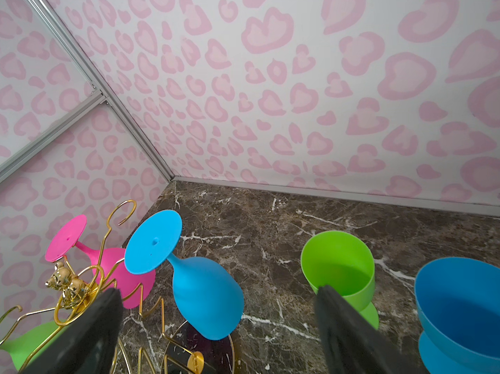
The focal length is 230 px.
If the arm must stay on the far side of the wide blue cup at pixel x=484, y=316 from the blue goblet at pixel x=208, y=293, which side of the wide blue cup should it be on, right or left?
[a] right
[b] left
a
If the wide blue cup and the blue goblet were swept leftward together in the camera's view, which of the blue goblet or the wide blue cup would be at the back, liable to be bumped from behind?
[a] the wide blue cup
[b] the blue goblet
a
